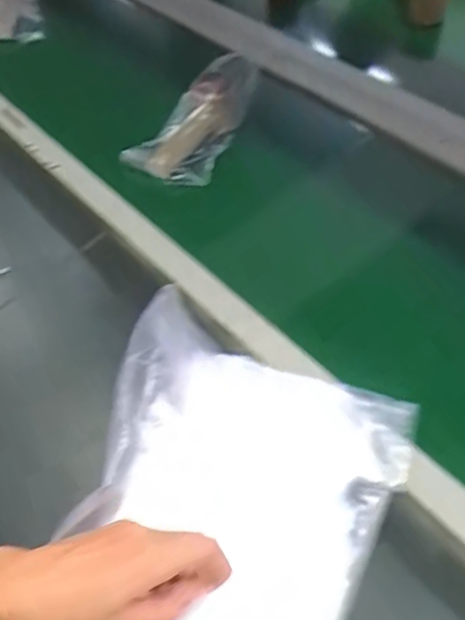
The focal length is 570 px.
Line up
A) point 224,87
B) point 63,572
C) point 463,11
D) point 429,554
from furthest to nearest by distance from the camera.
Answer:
point 463,11 → point 224,87 → point 429,554 → point 63,572

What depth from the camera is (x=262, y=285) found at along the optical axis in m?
0.786

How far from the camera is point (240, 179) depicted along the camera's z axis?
2.232 feet

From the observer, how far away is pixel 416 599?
0.441m

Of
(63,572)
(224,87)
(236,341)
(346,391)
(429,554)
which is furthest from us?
(224,87)

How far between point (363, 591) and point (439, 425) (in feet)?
0.477

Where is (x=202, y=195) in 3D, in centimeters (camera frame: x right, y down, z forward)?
(-3.6, -13.6, 67.0)

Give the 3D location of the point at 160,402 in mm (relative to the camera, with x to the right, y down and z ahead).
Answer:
(-57, 74, 456)

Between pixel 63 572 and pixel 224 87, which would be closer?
pixel 63 572

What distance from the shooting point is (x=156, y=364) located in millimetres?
457

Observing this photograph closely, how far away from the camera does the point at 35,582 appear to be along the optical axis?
0.341 meters

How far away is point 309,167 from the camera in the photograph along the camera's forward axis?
2.333 ft

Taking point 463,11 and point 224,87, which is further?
point 463,11

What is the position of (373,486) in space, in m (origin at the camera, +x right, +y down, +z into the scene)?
(0.107, 0.133, 0.431)

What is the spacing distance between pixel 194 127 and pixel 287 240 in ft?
0.622

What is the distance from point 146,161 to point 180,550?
0.462 metres

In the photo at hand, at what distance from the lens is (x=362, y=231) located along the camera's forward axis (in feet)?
2.586

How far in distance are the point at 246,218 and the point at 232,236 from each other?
28 mm

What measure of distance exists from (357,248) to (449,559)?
18.40 inches

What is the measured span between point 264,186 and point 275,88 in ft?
0.413

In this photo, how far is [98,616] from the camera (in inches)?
13.45

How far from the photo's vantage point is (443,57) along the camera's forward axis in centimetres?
86.6

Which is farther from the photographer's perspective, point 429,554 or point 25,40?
point 25,40
